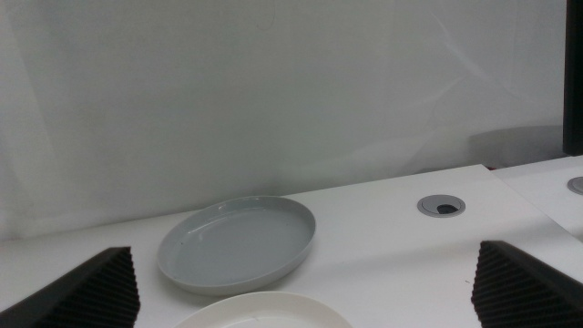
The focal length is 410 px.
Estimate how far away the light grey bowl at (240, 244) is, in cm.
47.1
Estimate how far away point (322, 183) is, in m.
0.64
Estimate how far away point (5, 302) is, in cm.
46.0
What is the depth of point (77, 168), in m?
0.58
